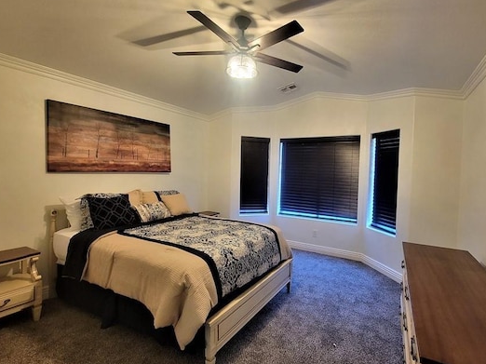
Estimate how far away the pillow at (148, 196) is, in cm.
338.7
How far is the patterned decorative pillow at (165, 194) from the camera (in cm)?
373.4
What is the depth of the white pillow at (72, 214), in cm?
260.2
